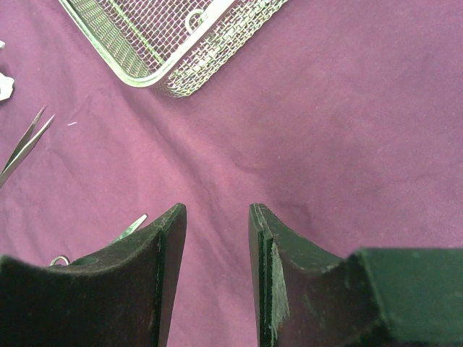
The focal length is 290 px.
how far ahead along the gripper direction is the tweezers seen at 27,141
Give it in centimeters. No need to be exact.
15 cm.
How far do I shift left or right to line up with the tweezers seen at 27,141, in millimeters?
220 mm to the left.
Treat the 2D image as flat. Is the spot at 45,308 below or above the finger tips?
Below.
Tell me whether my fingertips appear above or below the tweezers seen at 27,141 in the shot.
Below.
